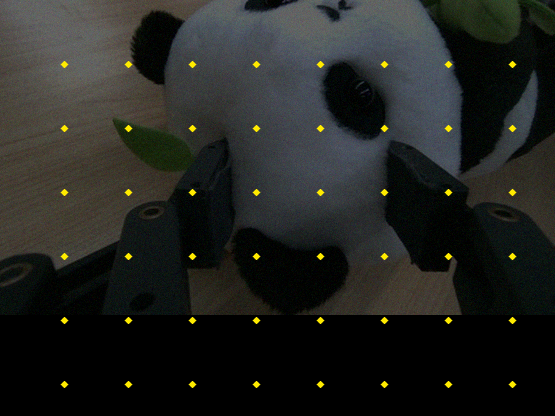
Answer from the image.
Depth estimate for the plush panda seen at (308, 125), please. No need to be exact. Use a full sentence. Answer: As far as I can tell, the plush panda seen at (308, 125) is 0.10 metres from the camera.
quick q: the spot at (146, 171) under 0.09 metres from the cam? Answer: no
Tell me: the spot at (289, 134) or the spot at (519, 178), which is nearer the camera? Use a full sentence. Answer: Of the spot at (289, 134) and the spot at (519, 178), the lower depth value goes to the spot at (289, 134).
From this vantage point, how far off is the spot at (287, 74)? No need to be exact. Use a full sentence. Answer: The range from the camera to the spot at (287, 74) is 0.10 metres.
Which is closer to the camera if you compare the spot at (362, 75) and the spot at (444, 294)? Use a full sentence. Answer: Between the spot at (362, 75) and the spot at (444, 294), the one closer to the camera is the spot at (362, 75).
